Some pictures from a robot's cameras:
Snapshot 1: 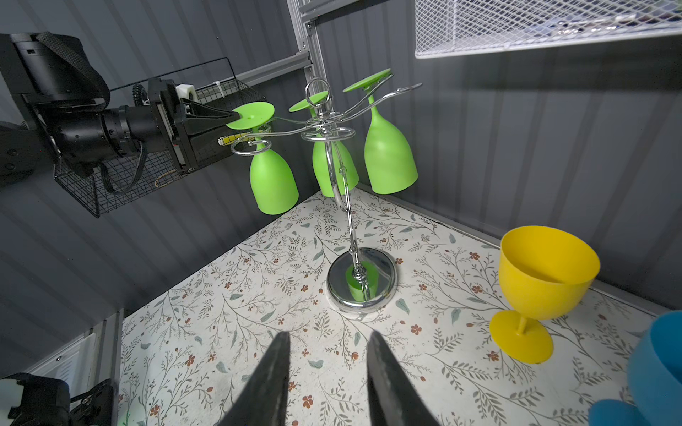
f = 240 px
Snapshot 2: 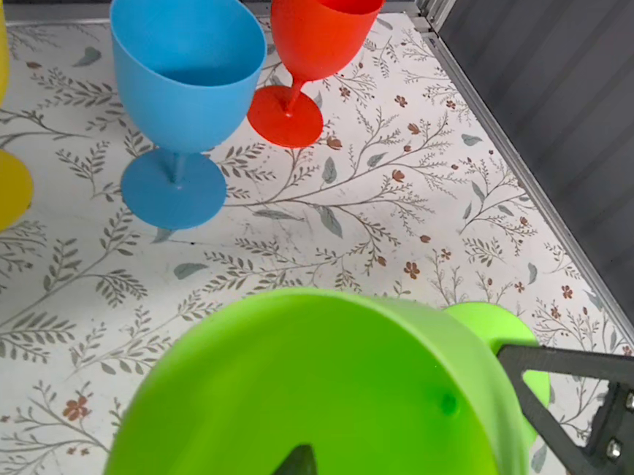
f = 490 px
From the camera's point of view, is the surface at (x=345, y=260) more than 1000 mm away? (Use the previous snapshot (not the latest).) no
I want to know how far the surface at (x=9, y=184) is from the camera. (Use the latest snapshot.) 430 mm
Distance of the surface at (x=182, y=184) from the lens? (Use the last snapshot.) 462 mm
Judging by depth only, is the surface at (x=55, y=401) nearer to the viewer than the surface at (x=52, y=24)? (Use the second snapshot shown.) yes
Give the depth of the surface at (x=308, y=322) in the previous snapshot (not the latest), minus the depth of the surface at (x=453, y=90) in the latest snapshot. -164 mm
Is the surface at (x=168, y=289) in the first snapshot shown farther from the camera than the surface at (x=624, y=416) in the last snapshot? yes
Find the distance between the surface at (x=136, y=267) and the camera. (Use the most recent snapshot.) 425 mm
